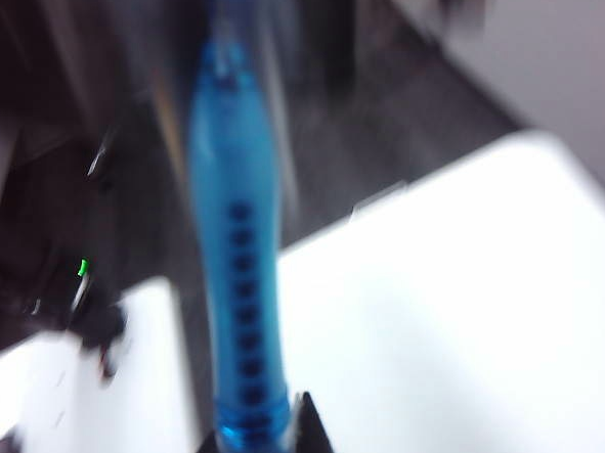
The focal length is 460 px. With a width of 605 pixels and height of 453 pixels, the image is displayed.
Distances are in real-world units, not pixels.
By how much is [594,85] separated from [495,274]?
0.734m

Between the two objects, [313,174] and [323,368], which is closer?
[323,368]

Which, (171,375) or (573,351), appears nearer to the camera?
(573,351)

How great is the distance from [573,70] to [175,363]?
1059 mm

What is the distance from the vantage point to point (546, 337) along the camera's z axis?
1.553ft

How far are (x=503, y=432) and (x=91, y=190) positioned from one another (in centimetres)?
207.2

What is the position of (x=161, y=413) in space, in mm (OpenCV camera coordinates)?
(-153, 203, 515)

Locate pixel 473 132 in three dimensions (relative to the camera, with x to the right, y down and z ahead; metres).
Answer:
(0.569, -0.313, 1.533)

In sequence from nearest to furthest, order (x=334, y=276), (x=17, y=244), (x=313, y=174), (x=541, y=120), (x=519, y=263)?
(x=17, y=244)
(x=519, y=263)
(x=334, y=276)
(x=541, y=120)
(x=313, y=174)

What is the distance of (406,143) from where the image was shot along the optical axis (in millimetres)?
1614

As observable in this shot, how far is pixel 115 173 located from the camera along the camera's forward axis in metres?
2.147

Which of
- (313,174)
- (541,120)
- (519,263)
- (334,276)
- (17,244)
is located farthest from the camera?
(313,174)

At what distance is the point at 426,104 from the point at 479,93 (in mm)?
186

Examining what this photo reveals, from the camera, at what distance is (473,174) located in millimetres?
630

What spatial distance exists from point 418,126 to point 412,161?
17.0 cm

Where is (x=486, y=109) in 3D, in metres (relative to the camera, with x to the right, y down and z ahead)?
(0.629, -0.399, 1.572)

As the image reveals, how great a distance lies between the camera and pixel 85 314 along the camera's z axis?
503mm

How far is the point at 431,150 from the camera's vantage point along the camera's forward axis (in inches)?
61.09

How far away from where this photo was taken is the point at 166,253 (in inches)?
67.24

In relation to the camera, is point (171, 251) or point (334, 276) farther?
point (171, 251)

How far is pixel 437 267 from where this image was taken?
56.7 centimetres

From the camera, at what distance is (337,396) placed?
0.512 m

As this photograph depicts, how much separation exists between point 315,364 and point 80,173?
6.754ft
